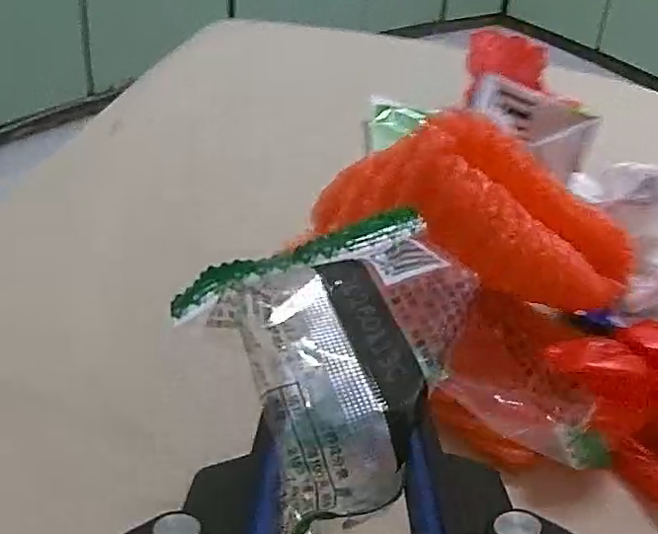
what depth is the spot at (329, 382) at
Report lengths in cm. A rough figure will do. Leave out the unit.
10

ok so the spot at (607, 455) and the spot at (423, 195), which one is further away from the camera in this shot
spot at (607, 455)

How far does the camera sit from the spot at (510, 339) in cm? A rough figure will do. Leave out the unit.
19

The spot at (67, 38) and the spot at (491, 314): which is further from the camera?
spot at (67, 38)

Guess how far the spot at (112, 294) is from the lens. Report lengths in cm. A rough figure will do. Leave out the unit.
24

